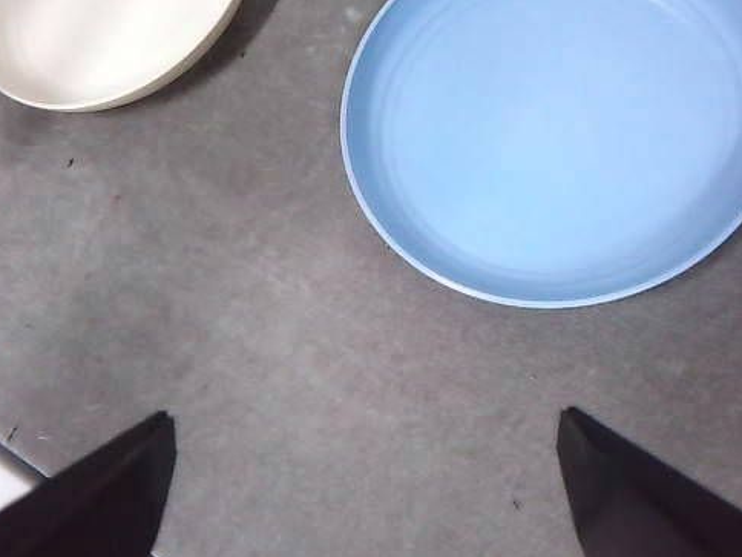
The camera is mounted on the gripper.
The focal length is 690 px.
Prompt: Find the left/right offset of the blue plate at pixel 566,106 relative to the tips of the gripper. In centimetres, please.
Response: 9.8 centimetres right

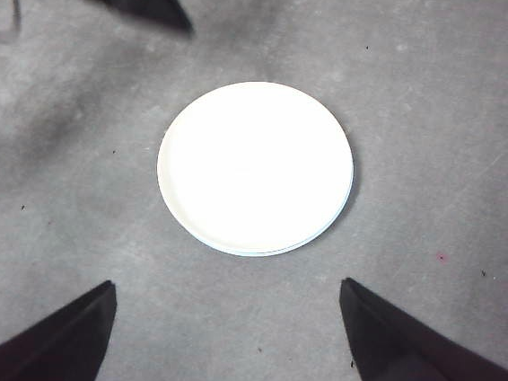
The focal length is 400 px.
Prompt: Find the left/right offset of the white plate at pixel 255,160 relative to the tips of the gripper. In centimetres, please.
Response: 3.1 centimetres right

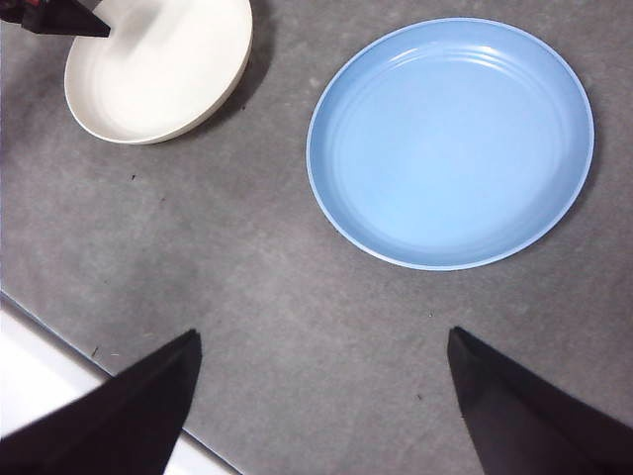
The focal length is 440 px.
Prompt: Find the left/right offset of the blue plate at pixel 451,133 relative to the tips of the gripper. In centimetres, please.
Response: 9.7 centimetres right

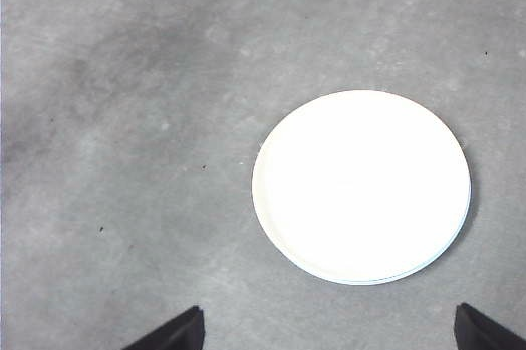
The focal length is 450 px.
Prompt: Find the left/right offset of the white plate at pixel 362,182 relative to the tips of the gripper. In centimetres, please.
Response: 3.4 centimetres right

